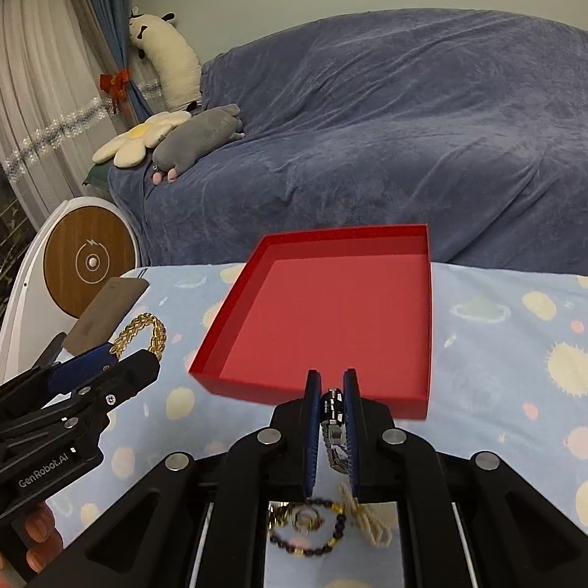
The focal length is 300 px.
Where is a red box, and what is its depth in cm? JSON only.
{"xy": [331, 319], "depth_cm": 36.4}
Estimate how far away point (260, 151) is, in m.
0.93
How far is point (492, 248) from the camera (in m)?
0.71
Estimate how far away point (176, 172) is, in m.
0.99
